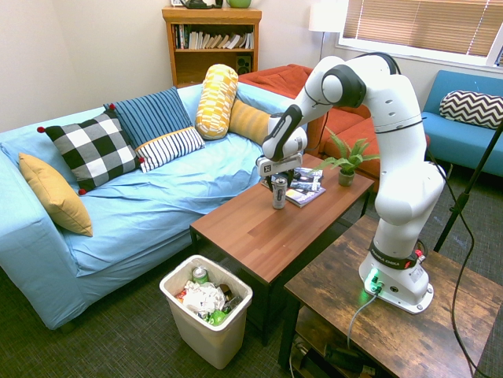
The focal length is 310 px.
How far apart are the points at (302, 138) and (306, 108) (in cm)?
19.4
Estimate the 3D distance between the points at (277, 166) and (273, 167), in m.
0.021
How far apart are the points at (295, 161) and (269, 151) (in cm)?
24.6
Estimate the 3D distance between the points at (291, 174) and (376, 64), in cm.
64.8
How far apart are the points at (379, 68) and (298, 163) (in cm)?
59.8
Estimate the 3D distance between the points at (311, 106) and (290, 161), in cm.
38.9
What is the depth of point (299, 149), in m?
1.151
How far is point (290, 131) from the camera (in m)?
1.012
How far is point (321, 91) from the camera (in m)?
0.900
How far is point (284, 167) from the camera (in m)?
1.317
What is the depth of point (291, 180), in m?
1.378
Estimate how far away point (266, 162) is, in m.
1.271
